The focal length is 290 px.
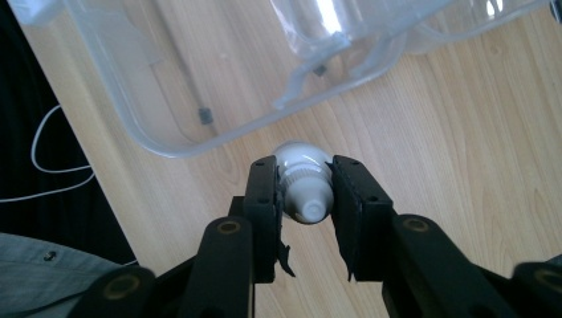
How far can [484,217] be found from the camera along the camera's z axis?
12.15 inches

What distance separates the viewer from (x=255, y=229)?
77mm

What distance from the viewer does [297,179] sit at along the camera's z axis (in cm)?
9.6

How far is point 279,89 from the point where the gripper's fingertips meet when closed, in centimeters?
18.3

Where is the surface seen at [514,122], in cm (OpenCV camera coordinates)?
(25.0, -4.0, 30.4)

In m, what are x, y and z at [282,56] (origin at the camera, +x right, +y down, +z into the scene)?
(0.003, -0.100, 0.277)

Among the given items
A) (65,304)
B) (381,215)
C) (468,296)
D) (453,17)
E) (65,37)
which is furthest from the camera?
(65,304)

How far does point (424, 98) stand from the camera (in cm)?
29.3

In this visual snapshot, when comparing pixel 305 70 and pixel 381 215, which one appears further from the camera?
pixel 305 70

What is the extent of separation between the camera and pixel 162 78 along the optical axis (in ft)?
0.881

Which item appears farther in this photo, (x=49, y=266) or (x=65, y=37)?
(x=49, y=266)

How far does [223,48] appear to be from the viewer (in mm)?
272

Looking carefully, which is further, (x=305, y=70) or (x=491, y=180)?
(x=491, y=180)

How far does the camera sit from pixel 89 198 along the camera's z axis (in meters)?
0.319

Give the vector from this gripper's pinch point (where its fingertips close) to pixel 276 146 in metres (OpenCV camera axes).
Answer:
(-0.012, -0.021, 0.169)

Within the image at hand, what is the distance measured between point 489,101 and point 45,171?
462mm

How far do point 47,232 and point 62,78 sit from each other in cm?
15.8

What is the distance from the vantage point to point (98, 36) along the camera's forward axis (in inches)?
7.02

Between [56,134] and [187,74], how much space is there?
0.156m

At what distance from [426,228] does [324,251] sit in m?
0.238

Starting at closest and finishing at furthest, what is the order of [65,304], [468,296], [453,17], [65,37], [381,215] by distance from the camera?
[468,296], [381,215], [65,37], [453,17], [65,304]

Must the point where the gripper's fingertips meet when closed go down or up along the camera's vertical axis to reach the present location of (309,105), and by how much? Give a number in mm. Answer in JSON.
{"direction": "up", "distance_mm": 62}

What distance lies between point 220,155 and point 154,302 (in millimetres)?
227

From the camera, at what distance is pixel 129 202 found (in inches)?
10.72

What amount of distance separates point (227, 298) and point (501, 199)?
1.182ft

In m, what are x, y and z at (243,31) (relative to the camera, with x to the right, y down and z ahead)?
(-0.035, -0.122, 0.272)

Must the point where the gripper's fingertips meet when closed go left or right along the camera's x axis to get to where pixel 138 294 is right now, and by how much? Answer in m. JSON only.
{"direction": "left", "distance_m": 0.035}
